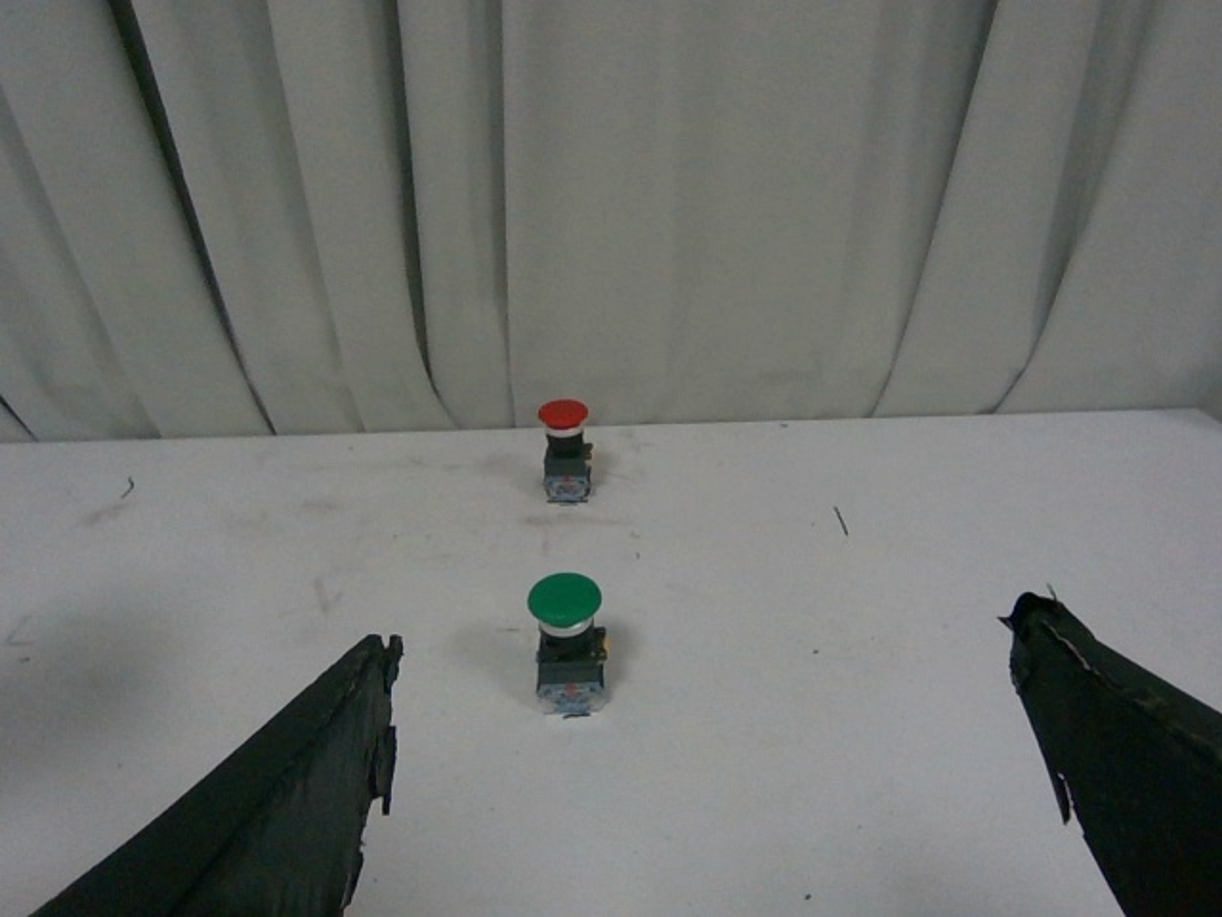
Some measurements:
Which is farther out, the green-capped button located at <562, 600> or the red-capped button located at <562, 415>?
red-capped button
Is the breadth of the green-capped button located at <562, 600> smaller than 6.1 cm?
Yes
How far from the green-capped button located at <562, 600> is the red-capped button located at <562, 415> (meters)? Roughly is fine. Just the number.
0.21
